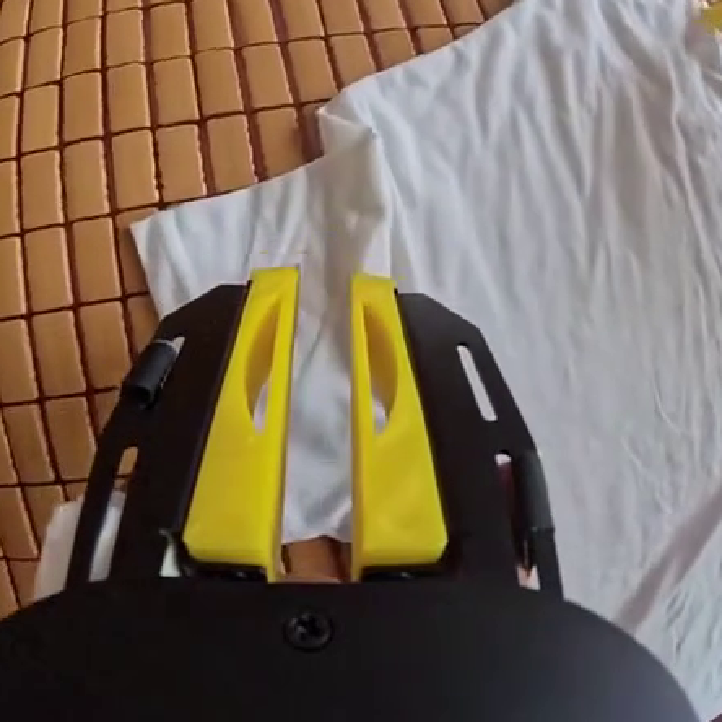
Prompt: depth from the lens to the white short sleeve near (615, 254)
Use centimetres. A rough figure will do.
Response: 23 centimetres.

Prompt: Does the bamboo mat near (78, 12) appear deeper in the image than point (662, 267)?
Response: No.

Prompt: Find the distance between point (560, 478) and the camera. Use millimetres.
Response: 233 millimetres.

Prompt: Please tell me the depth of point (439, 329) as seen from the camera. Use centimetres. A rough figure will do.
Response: 10 centimetres.

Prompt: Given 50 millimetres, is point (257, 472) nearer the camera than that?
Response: No.

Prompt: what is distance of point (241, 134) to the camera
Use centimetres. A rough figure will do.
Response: 20 centimetres.

